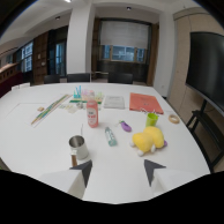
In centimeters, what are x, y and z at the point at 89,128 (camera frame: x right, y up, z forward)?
(-13.7, -10.1, 59.5)

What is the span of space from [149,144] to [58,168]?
1.396ft

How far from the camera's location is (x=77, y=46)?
234.9cm

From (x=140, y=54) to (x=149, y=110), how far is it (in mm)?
4692

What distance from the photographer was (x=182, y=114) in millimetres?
1986

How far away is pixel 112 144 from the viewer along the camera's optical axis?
49.0 centimetres

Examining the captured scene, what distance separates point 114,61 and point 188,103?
4.04m

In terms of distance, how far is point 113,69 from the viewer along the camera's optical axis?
4.88 m

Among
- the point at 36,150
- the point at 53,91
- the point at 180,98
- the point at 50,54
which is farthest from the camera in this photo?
the point at 50,54

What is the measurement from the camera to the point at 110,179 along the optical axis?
0.33 metres

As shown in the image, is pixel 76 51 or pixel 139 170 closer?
pixel 139 170

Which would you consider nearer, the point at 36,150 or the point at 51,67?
the point at 36,150

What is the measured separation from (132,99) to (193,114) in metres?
1.09

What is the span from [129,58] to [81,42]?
9.579 feet

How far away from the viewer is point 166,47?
6.976ft

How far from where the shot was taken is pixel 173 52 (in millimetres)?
2147

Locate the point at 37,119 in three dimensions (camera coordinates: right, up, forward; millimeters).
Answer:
(-586, -55, 630)

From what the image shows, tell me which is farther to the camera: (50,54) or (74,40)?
(50,54)

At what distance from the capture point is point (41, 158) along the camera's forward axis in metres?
0.36

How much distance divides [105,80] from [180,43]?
11.595 ft

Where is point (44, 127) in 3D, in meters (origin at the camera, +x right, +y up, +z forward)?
(-0.458, -0.103, 0.565)

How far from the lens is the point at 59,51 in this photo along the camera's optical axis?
4.29 meters

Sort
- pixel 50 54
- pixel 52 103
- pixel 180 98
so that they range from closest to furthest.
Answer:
pixel 52 103 < pixel 180 98 < pixel 50 54
